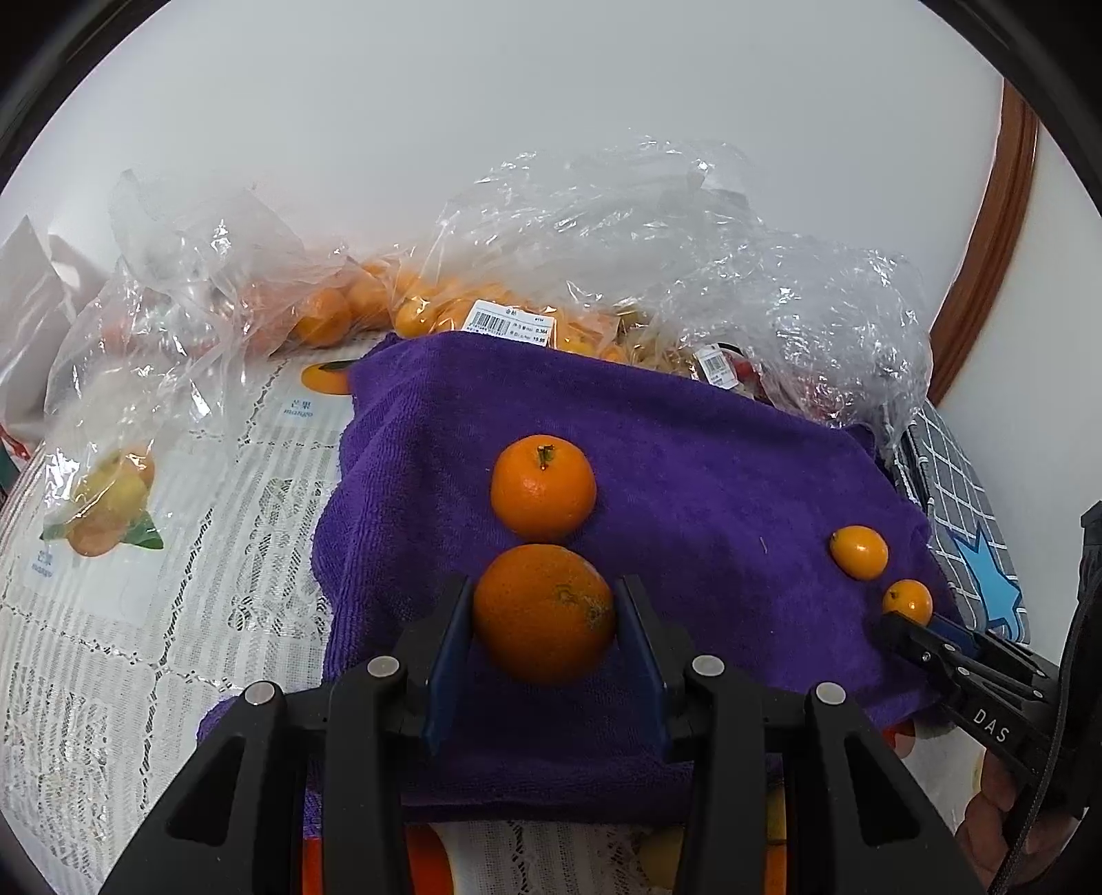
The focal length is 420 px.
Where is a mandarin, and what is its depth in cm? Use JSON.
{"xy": [543, 486], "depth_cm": 15.4}
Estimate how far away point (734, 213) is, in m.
0.295
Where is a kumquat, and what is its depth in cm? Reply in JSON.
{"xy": [858, 551], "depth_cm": 19.3}
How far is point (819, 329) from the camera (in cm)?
29.4
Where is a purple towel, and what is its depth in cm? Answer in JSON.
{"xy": [689, 482], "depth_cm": 22.7}
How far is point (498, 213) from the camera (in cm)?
26.9
